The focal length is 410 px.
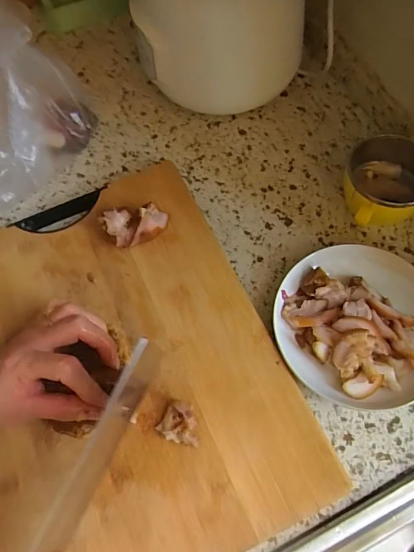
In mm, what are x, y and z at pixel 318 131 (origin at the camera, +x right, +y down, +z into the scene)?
(147, -190, 533)

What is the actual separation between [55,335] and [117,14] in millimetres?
565

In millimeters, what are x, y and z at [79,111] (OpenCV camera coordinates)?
(-163, -211, 525)

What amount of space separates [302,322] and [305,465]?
0.413ft

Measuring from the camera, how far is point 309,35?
0.578 meters

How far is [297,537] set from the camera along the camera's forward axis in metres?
0.348

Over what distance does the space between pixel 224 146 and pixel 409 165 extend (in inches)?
9.03

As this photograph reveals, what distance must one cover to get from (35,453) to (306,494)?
0.794 ft

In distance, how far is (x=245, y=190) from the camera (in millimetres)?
503

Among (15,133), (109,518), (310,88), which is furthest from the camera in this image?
(310,88)

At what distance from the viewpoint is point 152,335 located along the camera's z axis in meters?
0.407

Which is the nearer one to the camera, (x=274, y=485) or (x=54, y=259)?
(x=274, y=485)

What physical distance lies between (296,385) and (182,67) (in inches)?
15.45

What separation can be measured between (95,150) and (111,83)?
127 mm

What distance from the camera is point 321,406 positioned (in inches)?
15.39

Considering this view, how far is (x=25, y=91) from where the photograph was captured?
1.413 ft

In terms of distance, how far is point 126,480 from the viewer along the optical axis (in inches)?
13.99

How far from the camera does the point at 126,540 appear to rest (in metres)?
0.335

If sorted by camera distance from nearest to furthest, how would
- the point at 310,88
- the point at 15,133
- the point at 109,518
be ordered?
the point at 109,518, the point at 15,133, the point at 310,88

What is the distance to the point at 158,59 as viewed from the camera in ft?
1.633

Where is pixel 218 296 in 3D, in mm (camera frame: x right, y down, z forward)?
(12, 21, 418)

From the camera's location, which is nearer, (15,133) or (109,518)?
(109,518)

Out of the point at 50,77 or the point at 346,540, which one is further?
the point at 50,77
